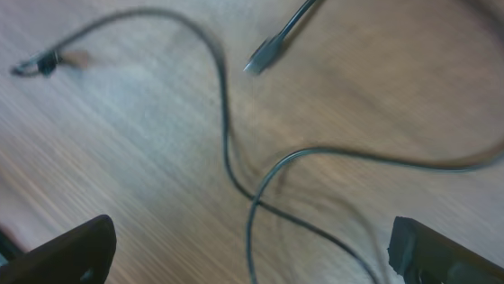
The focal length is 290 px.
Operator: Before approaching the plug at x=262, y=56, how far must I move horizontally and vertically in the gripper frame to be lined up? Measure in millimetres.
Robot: Shift 3mm to the right and 36mm up.
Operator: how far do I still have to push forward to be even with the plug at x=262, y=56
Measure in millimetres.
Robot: Roughly 101mm ahead of the tips.
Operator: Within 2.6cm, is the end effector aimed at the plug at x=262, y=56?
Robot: no
